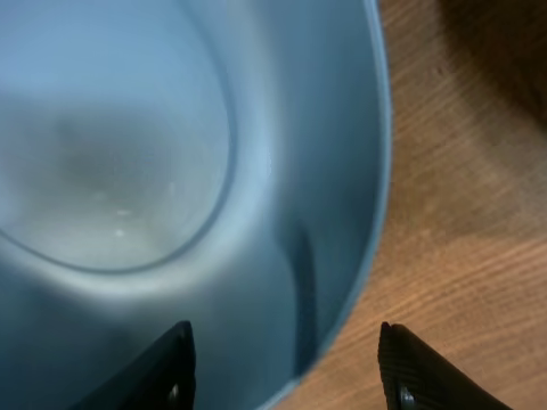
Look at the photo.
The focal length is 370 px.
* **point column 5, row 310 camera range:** 150 mm.
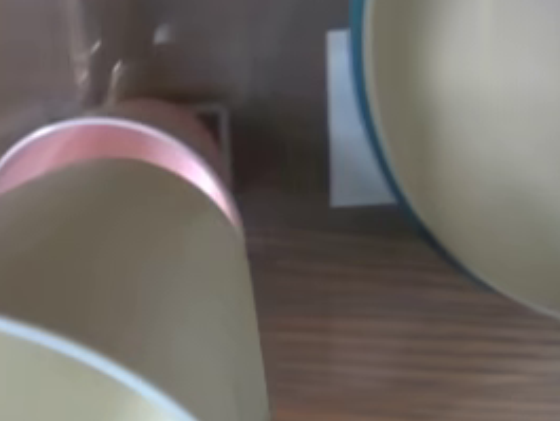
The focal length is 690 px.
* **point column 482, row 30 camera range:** 246 mm.
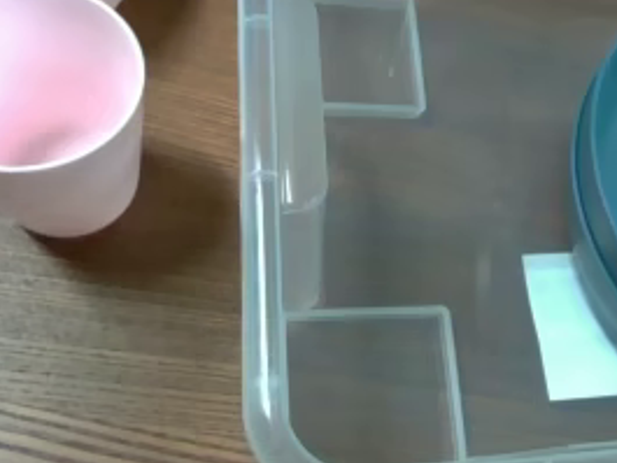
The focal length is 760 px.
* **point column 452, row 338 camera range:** 331 mm.
